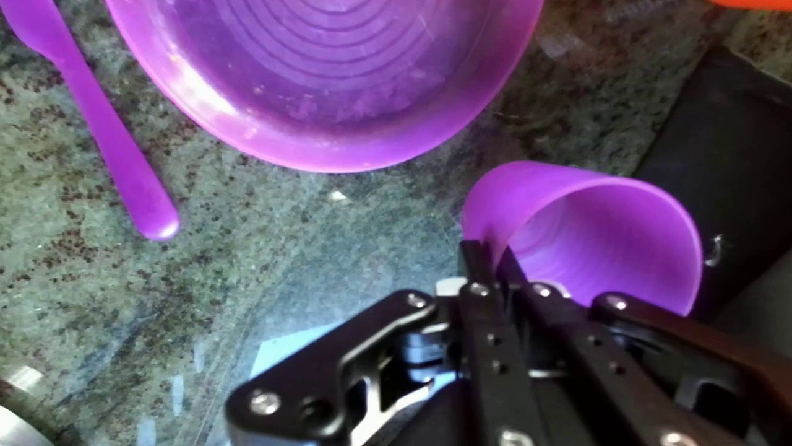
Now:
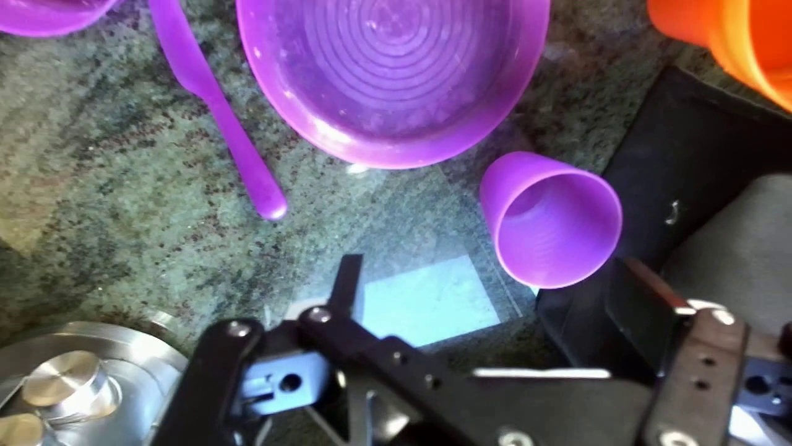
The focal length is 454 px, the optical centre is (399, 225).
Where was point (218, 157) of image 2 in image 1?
[79, 147]
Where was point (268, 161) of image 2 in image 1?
[153, 157]
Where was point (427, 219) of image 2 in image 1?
[381, 247]
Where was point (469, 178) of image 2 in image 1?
[438, 193]
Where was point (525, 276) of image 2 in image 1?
hidden
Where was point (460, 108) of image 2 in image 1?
[425, 92]
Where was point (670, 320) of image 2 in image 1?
on the gripper
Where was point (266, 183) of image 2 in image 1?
[149, 187]
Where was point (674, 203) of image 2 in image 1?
[717, 238]
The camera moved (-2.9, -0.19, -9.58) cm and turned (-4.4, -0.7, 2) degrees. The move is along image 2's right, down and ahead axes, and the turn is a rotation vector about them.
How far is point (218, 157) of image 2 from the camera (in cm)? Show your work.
Match in image 1: (79, 147)
Lens distortion: small
Without the rotation = (79, 147) rotated by (4.4, 0.7, -2) degrees = (79, 123)
Disparity in x = 79 - 218 = -139 px
Pixels from centre = 79 - 399 = -320 px
Depth = (focal length * move right - pixels from centre * move ahead) / disparity = (454 * (-2.9) - (-320) * (-9.58)) / (-139) = (-1316.6 - 3065.6) / (-139) = -4382.2 / (-139) = 31.5 cm
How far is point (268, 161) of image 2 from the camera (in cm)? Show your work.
Match in image 1: (153, 157)
Lens distortion: small
Without the rotation = (153, 157) rotated by (4.4, 0.7, -2) degrees = (154, 130)
Disparity in x = 154 - 268 = -114 px
Pixels from centre = 154 - 399 = -245 px
Depth = (focal length * move right - pixels from centre * move ahead) / disparity = (454 * (-2.9) - (-245) * (-9.58)) / (-114) = (-1316.6 - 2347.1) / (-114) = -3663.7 / (-114) = 32.1 cm
